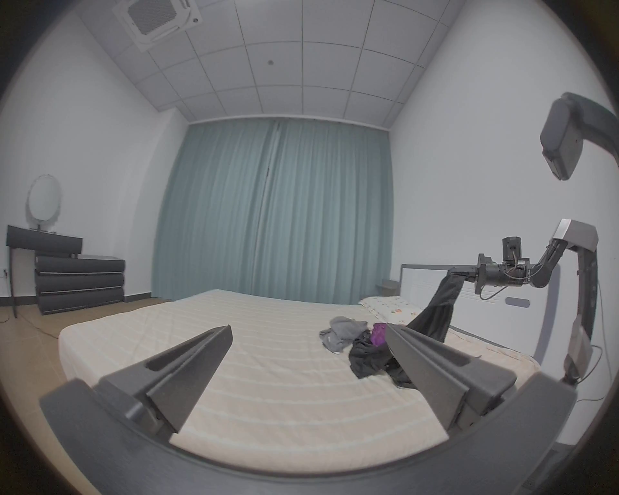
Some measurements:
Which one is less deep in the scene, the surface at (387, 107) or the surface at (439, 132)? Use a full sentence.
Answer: For the surface at (387, 107) versus the surface at (439, 132), closer to the camera is the surface at (439, 132).
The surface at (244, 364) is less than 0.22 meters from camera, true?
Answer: no
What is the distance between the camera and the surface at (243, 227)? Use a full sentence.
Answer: From the lens, the surface at (243, 227) is about 1.97 meters away.
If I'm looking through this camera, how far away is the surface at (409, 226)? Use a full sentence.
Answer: The camera sees the surface at (409, 226) at a depth of 1.64 meters.
